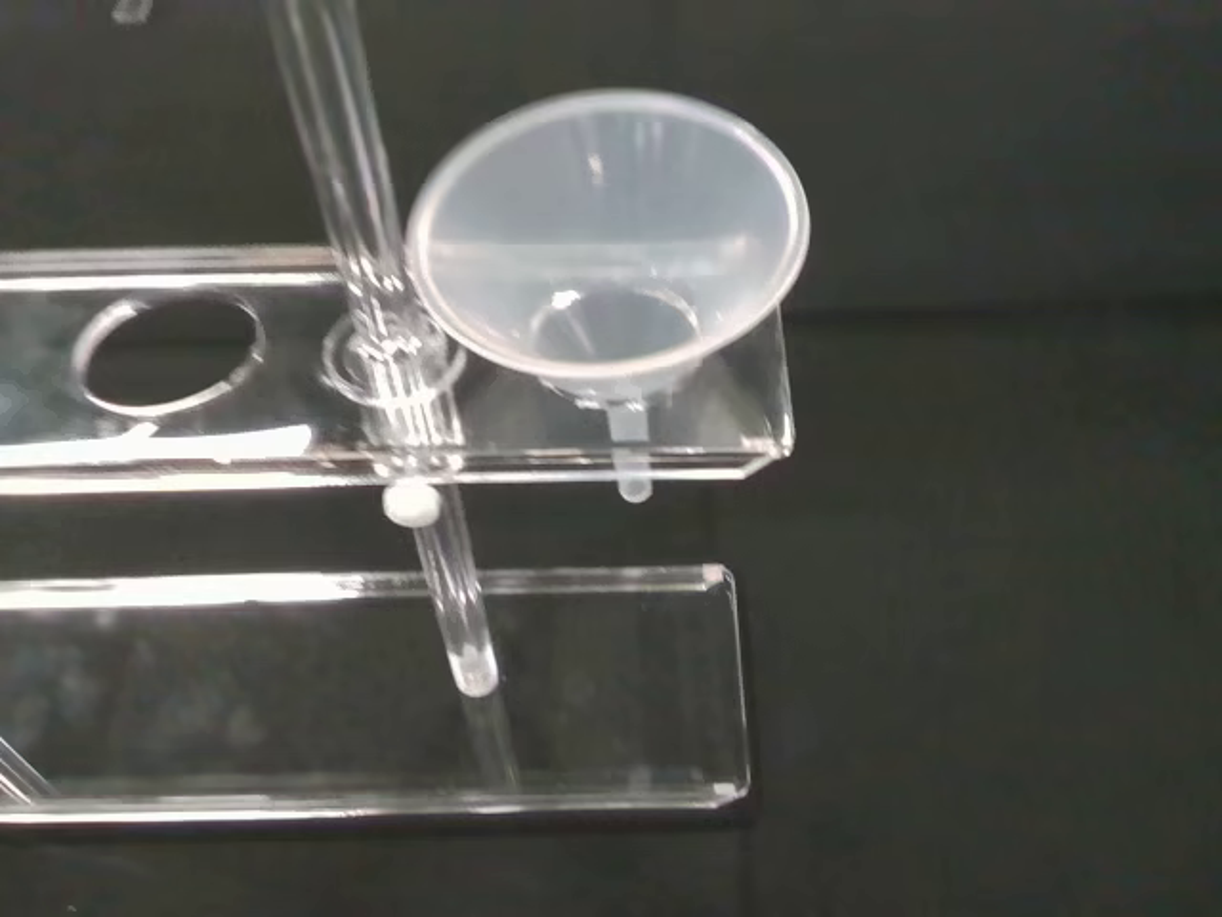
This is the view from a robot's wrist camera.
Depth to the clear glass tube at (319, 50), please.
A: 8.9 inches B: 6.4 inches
A
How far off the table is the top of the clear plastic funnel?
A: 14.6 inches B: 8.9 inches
B
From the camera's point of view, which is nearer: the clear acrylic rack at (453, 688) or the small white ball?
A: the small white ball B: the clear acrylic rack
A
